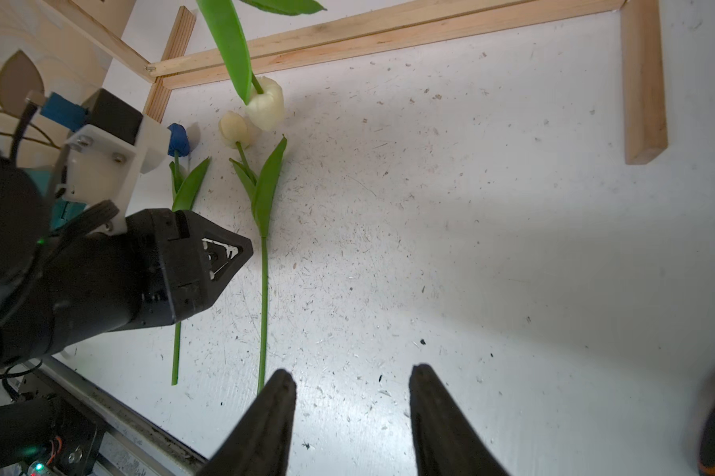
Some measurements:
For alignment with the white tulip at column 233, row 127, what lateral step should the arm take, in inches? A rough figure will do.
6 inches to the left or so.

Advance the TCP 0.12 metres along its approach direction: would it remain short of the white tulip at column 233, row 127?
Yes.

